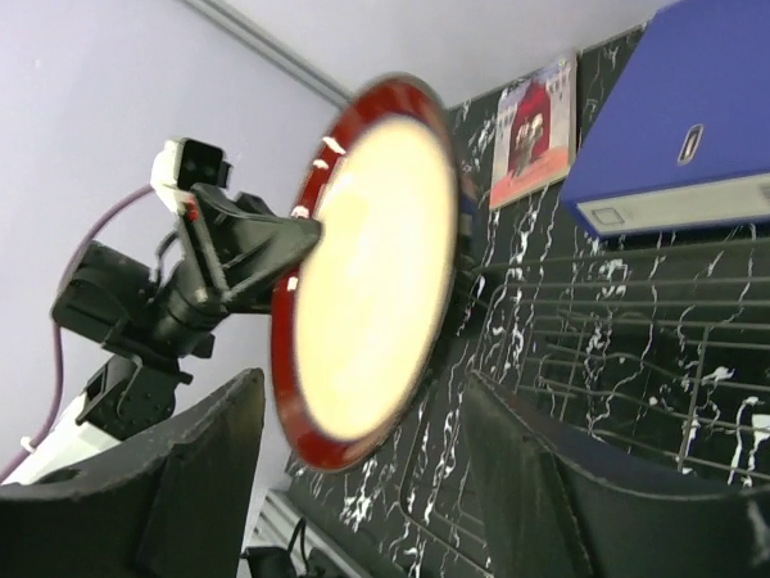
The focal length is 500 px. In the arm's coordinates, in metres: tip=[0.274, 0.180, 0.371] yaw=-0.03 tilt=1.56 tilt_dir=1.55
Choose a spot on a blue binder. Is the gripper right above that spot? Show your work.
Blue binder: at (674, 156)
Spot straight below the gripper: right of the picture
Offset right in the picture ≈ 0.073 m, after correcting for the viewing angle (in raw pixels, the point is left of the landing spot)
Offset up in the picture ≈ 0.283 m
Picture right, in the arm's axes = (cos(yaw), sin(yaw)) = (cos(-0.03), sin(-0.03)) = (1.000, -0.030)
Picture up, in the arm's axes = (-sin(yaw), cos(yaw)) = (0.030, 1.000)
Move = offset right · picture right + offset up · picture up = 0.073 · (1.000, -0.030) + 0.283 · (0.030, 1.000) = (0.081, 0.281) m
New position = tip + move = (0.274, 0.180) + (0.081, 0.281) = (0.355, 0.461) m
Length of the move = √(0.081² + 0.281²) = 0.292 m
Lined up (within 0.02 m)? 0.292 ≥ 0.02, so no
